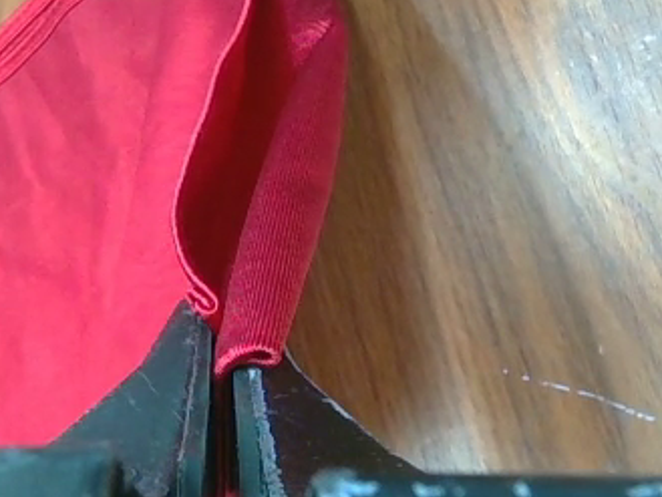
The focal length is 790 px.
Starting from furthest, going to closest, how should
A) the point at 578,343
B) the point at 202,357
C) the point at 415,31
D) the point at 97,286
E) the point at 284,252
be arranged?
the point at 97,286, the point at 415,31, the point at 578,343, the point at 284,252, the point at 202,357

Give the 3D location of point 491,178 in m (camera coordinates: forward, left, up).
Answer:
(0.227, -0.044, 0.020)

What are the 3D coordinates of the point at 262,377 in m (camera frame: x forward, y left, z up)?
(0.105, 0.009, -0.017)

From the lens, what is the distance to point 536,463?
0.712 ft

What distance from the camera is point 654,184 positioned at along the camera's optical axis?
0.213 metres

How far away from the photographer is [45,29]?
0.282 meters

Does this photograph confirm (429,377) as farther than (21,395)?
No

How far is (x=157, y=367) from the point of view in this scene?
0.350ft

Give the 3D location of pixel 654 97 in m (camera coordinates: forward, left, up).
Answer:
(0.215, -0.083, 0.039)

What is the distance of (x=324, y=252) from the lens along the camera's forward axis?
0.793ft

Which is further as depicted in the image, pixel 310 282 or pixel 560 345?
pixel 310 282

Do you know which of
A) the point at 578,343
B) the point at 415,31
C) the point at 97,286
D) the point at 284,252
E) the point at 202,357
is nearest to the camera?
the point at 202,357

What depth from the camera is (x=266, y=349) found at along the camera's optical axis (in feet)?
0.379

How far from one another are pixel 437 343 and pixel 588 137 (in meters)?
0.069

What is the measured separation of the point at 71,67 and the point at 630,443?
214 mm

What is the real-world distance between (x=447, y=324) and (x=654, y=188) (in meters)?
0.064

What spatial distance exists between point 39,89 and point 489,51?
160 millimetres

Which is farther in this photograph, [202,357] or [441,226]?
[441,226]

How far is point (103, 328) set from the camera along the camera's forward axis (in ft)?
0.843

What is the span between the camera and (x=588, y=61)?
0.221m

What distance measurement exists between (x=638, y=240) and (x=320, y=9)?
105 mm

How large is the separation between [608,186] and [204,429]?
0.158 m

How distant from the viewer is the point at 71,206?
0.886 ft
